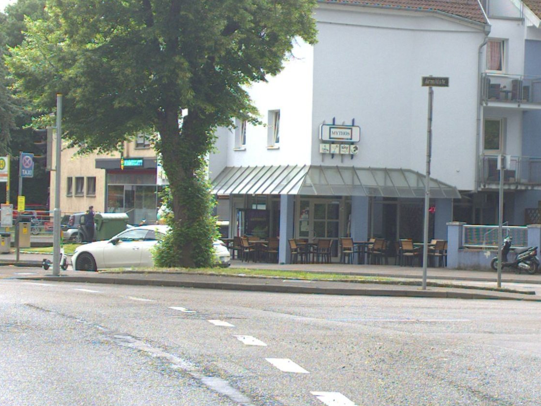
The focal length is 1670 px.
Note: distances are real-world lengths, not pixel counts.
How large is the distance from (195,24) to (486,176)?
22.8m

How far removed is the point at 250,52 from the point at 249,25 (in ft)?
2.70

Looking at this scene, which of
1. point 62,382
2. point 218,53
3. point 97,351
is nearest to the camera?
point 62,382

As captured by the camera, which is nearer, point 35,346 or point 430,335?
point 35,346

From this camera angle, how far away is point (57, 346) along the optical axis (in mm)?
17886

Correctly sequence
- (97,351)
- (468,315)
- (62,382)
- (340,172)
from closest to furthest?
1. (62,382)
2. (97,351)
3. (468,315)
4. (340,172)

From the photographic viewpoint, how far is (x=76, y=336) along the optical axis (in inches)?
757

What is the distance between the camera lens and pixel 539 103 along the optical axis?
2318 inches

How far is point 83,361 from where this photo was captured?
1610cm

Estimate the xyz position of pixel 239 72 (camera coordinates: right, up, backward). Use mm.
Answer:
(-727, 3031, -39084)

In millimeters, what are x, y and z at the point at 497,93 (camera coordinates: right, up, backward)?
(7954, 3819, -58283)

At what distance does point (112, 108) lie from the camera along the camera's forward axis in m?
39.0

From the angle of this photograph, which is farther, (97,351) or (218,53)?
(218,53)

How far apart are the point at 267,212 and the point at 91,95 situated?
25567 millimetres

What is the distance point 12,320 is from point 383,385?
8.18 meters

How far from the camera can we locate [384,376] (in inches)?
607

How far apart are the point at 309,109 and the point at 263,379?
43.0 metres

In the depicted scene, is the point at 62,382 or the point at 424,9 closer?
the point at 62,382

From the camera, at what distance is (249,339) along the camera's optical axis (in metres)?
19.2

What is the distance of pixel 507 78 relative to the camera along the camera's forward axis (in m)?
60.0

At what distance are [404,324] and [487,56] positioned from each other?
117 ft

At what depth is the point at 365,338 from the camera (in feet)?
66.4

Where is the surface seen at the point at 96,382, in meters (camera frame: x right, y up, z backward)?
(-1.49, -1.53, -14.28)
